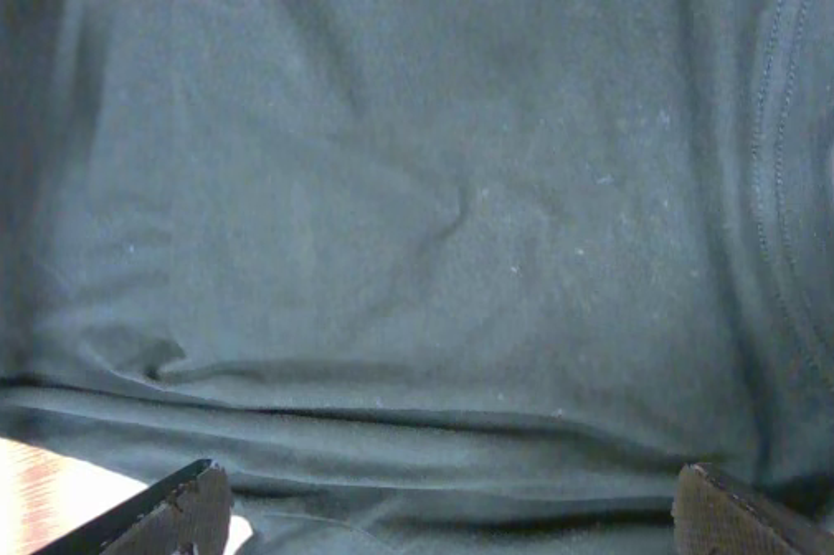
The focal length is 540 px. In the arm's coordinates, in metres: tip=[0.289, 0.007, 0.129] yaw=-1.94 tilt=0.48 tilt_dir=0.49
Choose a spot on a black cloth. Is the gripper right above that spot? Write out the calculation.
Black cloth: pixel (402, 253)
Where the gripper would land: (574, 340)
Error right in the picture ≈ -0.081 m
Error up in the picture ≈ 0.034 m
Picture right, in the arm's axes = (cos(yaw), sin(yaw)) = (cos(-1.94), sin(-1.94)) = (-0.361, -0.933)
Picture up, in the arm's axes = (-sin(yaw), cos(yaw)) = (0.933, -0.361)
Move = error right × picture right + error up × picture up = -0.081 × (-0.361, -0.933) + 0.034 × (0.933, -0.361) = (0.061, 0.063) m
Goal = tip + move = (0.289, 0.007) + (0.061, 0.063) = (0.350, 0.070) m
Length of the move = √(0.061² + 0.063²) = 0.088 m
Lined up (within 0.02 m)? 0.088 ≥ 0.02, so no
